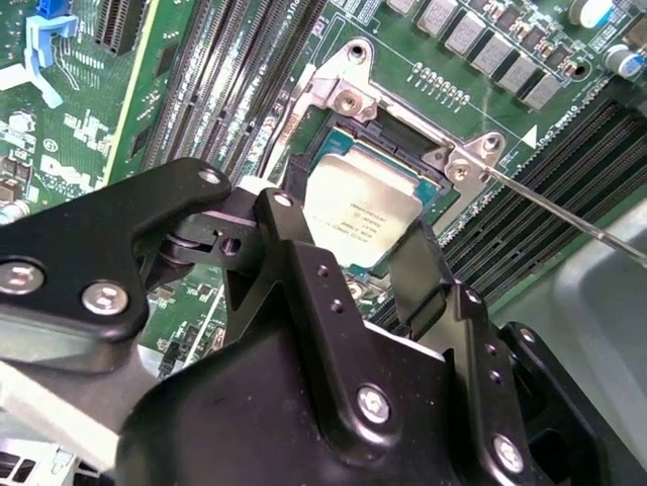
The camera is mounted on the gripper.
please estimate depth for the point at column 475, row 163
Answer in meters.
The point at column 475, row 163 sits about 0.139 m away.

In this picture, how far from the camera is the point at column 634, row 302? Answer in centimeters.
14.1 cm.

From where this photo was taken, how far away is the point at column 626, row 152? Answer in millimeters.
I'd estimate 134 mm.

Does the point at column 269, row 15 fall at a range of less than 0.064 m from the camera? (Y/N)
N

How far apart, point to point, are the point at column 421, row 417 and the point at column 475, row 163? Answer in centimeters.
9.4 cm or so.

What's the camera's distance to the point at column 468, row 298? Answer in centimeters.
Maybe 11.2 cm.

